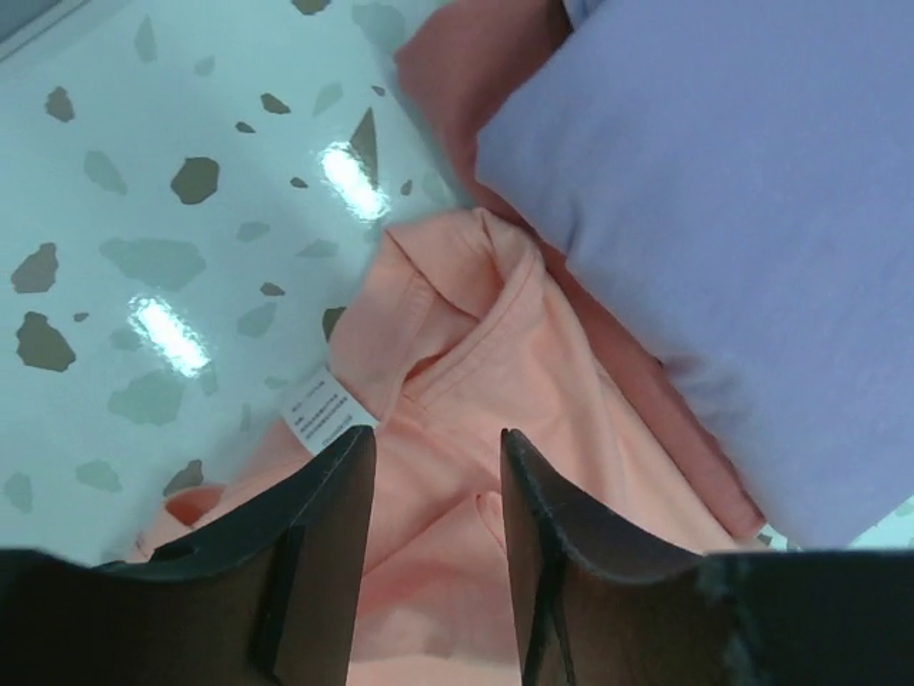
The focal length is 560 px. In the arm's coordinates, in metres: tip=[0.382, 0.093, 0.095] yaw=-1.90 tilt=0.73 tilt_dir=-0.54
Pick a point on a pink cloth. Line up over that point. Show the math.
Pink cloth: pixel (471, 358)
Spot straight below the gripper: (410, 389)
Gap right in the image ≈ 0.020 m
Gap up in the image ≈ 0.014 m
Image right, in the arm's axes = (cos(yaw), sin(yaw)) = (cos(-1.90), sin(-1.90)) = (-0.323, -0.946)
Image up, in the arm's axes = (-sin(yaw), cos(yaw)) = (0.946, -0.323)
Move = gap right · image right + gap up · image up = 0.020 · (-0.323, -0.946) + 0.014 · (0.946, -0.323) = (0.007, -0.023) m
New position = tip + move = (0.382, 0.093) + (0.007, -0.023) = (0.389, 0.070) m
Distance to move = √(0.007² + (-0.023)²) = 0.024 m
Already lined up (within 0.02 m)? 0.024 ≥ 0.02, so no
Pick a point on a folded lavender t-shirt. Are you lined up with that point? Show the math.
Folded lavender t-shirt: pixel (714, 215)
Spot straight below the gripper: (410, 389)
Gap right in the image ≈ 0.099 m
Gap up in the image ≈ 0.064 m
Image right, in the arm's axes = (cos(yaw), sin(yaw)) = (cos(-1.90), sin(-1.90)) = (-0.323, -0.946)
Image up, in the arm's axes = (-sin(yaw), cos(yaw)) = (0.946, -0.323)
Move = gap right · image right + gap up · image up = 0.099 · (-0.323, -0.946) + 0.064 · (0.946, -0.323) = (0.029, -0.114) m
New position = tip + move = (0.382, 0.093) + (0.029, -0.114) = (0.411, -0.021) m
Distance to move = √(0.029² + (-0.114)²) = 0.118 m
Lined up (within 0.02 m)? 0.118 ≥ 0.02, so no
